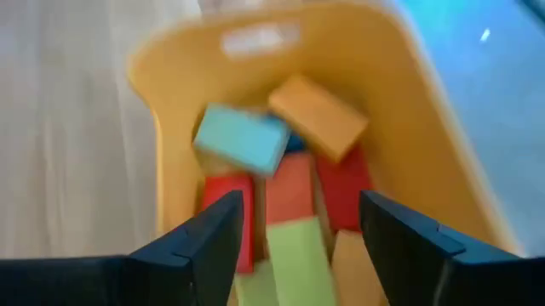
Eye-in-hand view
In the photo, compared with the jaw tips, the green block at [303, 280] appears lower.
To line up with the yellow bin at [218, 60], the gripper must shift left.
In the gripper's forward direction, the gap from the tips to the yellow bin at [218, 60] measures 7.9 cm.
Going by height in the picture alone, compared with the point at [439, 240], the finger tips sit higher.
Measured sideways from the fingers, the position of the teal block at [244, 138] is 3.1 cm to the left.
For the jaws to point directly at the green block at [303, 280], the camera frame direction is down.
